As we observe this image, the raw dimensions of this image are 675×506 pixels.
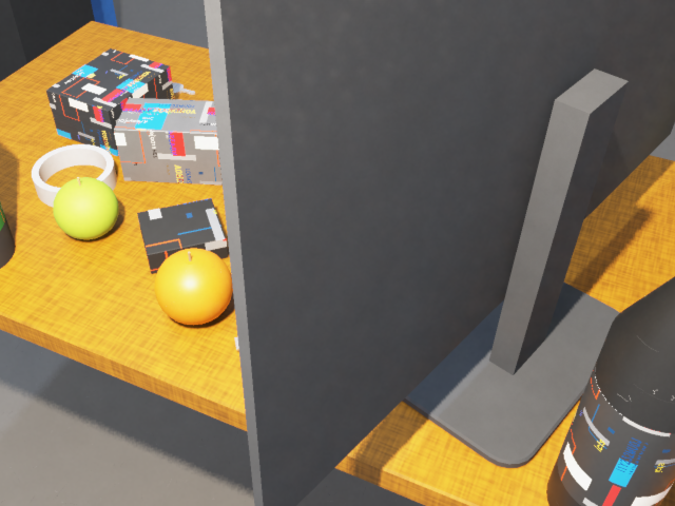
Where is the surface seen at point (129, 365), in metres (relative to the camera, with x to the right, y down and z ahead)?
(-0.190, 0.102, 0.685)

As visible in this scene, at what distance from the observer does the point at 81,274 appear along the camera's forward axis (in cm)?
76.7

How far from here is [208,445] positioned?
1.537 metres

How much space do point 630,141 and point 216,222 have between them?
410 mm

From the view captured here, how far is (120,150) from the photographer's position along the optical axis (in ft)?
2.795

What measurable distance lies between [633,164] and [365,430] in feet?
1.363

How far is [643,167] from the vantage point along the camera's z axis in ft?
3.031

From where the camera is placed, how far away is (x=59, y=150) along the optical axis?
883 millimetres

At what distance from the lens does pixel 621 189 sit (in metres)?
0.891

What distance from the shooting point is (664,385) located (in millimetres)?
446

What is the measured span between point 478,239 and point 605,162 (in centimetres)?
22.3

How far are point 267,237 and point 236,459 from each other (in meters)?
1.278

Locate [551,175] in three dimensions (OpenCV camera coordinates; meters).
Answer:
(0.149, -0.054, 0.536)

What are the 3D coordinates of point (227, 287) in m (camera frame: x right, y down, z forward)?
(-0.102, 0.032, 0.698)

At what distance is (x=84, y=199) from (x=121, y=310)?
12.5 cm

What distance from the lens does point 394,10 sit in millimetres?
315

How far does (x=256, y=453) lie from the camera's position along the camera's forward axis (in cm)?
41.6

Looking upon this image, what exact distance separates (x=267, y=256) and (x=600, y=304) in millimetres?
504
